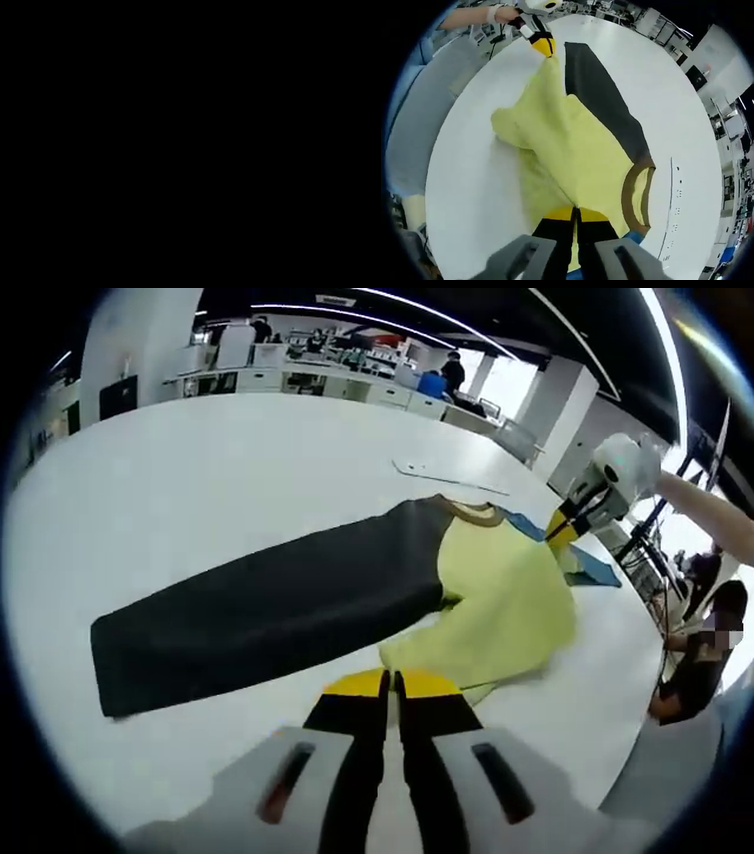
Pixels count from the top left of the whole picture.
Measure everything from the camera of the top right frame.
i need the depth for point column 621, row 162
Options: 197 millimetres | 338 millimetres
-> 197 millimetres
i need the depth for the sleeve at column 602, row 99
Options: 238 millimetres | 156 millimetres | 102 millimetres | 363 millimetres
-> 238 millimetres
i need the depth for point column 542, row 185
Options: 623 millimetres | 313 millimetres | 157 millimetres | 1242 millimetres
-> 157 millimetres
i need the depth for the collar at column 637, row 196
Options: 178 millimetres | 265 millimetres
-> 178 millimetres
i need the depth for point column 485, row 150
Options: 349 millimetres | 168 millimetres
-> 168 millimetres
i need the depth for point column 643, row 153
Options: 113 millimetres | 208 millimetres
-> 208 millimetres
